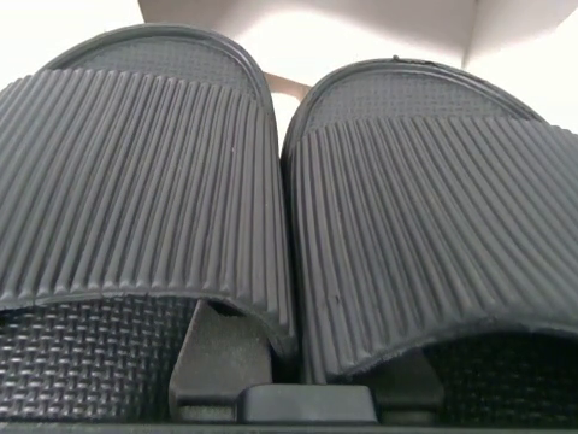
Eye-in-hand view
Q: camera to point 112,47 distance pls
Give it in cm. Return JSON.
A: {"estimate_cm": 11.7}
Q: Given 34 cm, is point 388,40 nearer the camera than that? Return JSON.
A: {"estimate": false}
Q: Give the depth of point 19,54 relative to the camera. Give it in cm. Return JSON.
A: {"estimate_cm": 38.2}
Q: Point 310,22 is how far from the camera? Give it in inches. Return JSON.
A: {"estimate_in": 17.4}
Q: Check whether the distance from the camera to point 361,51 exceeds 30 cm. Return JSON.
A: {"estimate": true}
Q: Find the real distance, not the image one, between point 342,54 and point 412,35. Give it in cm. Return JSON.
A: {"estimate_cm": 8.0}
